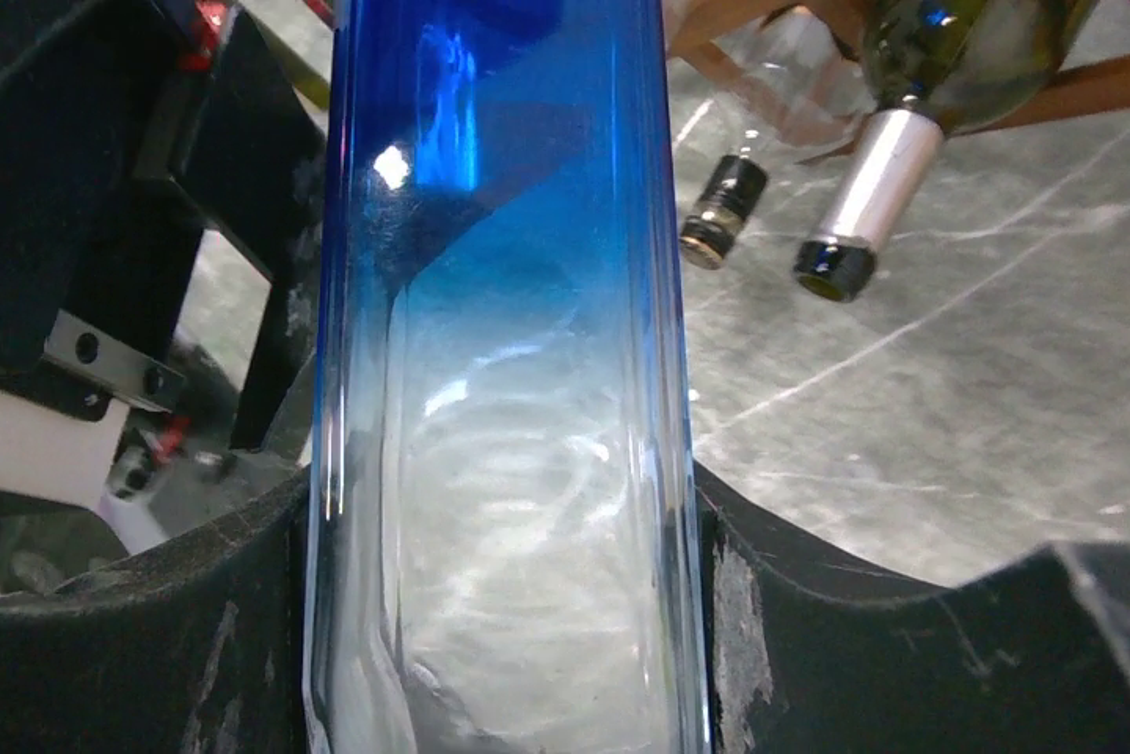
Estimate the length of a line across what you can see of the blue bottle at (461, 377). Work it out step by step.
Real size ≈ 5.9 cm
Endpoints: (319, 377), (685, 377)
Apparent size = 685 - 319 = 366 px
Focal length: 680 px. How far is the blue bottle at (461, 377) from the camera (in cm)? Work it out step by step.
Distance from the camera = focal length * real size / apparent size = 680 * 5.9 / 366 = 11.0 cm
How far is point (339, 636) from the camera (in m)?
0.099
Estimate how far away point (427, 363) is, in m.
0.109
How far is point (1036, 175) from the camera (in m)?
0.376
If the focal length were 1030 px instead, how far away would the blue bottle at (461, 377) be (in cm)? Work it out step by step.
Distance from the camera = focal length * real size / apparent size = 1030 * 5.9 / 366 = 16.6 cm
